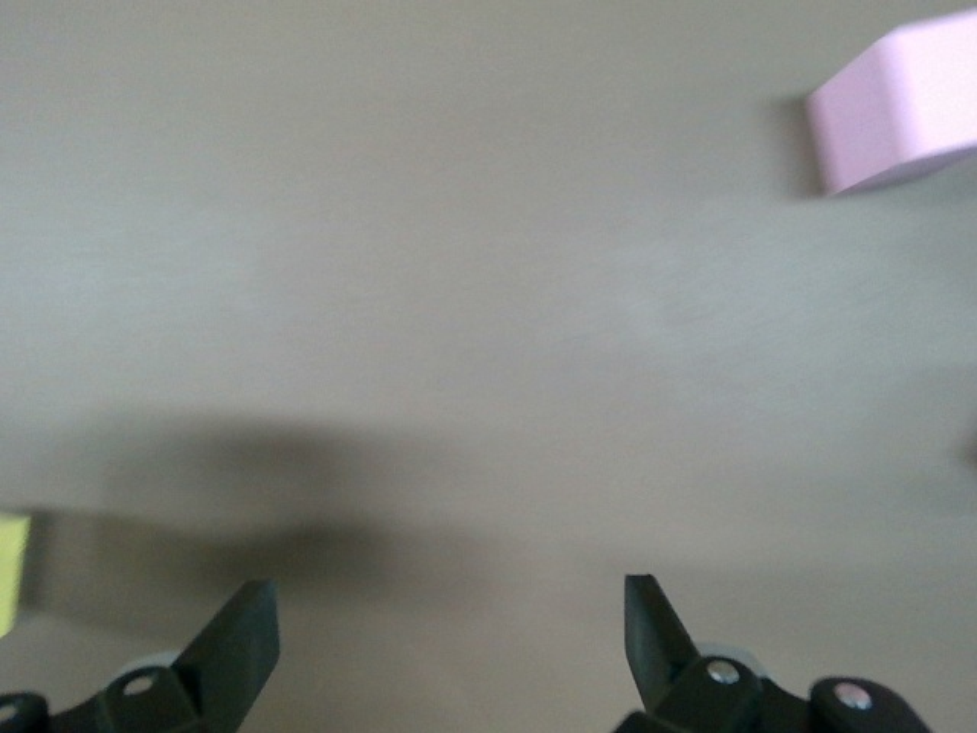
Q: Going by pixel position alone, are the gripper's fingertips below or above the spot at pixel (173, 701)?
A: above
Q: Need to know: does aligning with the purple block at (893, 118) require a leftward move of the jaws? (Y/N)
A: N
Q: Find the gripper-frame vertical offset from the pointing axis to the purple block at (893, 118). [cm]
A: up 16.5 centimetres
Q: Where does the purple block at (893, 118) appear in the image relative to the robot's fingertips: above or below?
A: above
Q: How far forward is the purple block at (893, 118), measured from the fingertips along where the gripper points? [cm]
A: 13.4 centimetres
